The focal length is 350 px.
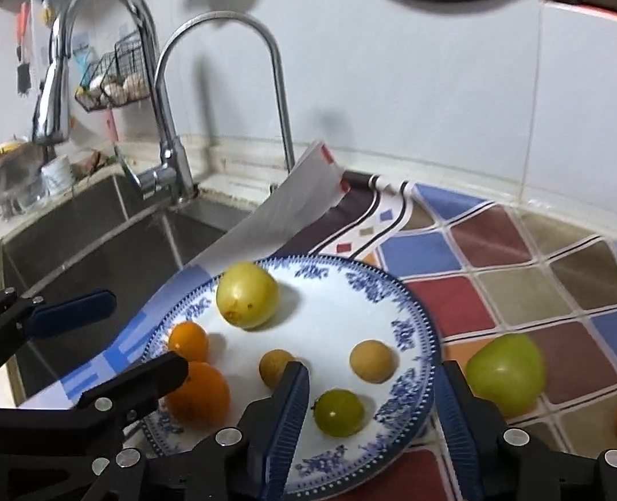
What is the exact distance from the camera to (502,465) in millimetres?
60

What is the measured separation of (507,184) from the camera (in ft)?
1.021

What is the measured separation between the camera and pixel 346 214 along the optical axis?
404 millimetres

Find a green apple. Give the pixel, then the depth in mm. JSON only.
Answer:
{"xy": [506, 372], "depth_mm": 160}

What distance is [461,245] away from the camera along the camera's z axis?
328 millimetres

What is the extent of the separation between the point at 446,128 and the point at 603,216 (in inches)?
7.17

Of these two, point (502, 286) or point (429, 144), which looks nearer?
point (502, 286)

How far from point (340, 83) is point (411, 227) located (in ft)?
0.620

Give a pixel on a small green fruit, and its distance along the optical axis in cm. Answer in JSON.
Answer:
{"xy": [338, 411], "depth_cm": 17.8}

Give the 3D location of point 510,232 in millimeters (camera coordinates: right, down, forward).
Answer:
(191, -20, 298)

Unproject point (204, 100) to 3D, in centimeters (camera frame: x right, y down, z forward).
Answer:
(-19.0, -26.3, 56.7)

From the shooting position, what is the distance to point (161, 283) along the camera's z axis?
391 millimetres

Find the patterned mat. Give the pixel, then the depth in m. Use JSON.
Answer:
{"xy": [596, 293], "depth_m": 0.236}

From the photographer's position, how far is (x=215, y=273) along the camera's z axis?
13.19 inches

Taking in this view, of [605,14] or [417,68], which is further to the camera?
[417,68]

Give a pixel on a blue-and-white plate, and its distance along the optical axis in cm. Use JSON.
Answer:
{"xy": [413, 332], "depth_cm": 23.1}

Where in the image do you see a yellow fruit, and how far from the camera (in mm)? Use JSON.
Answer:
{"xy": [246, 295], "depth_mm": 249}

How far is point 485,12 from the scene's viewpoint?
23.7 centimetres

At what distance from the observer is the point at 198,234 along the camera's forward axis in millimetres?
469

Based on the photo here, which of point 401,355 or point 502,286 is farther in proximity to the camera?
point 502,286

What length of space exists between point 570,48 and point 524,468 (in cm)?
31.8

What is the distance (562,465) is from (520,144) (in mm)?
308
